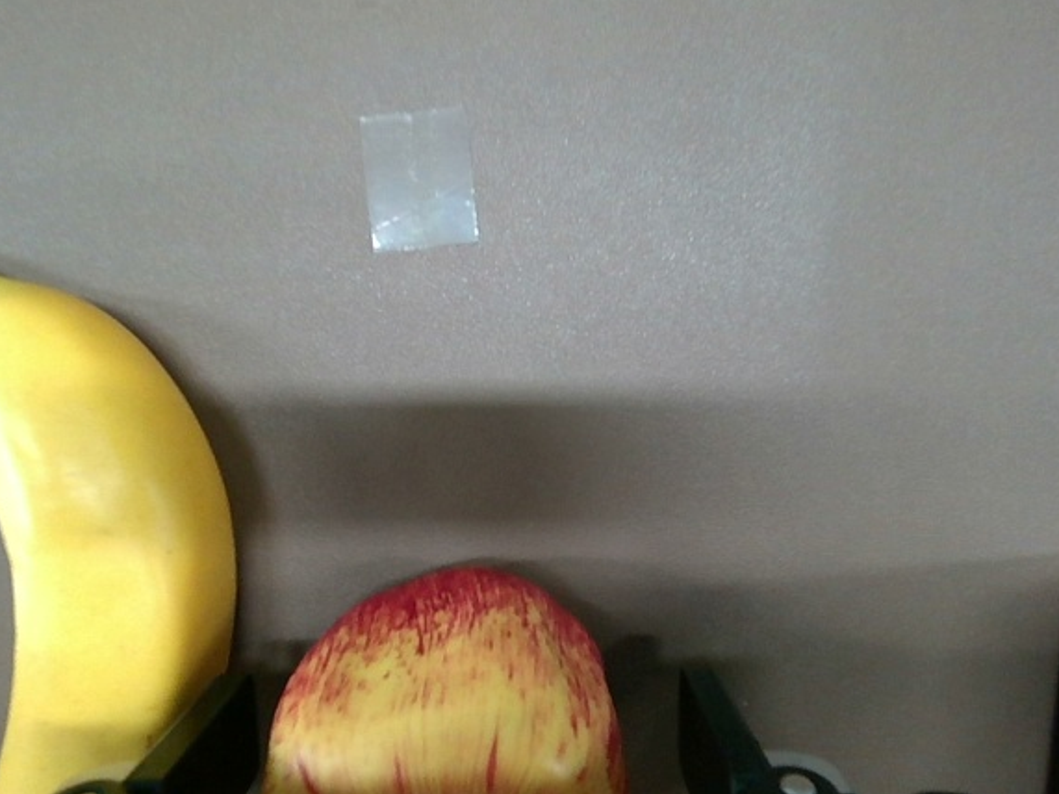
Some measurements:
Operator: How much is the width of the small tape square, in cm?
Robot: roughly 2.3 cm
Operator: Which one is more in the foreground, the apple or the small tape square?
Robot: That's the apple.
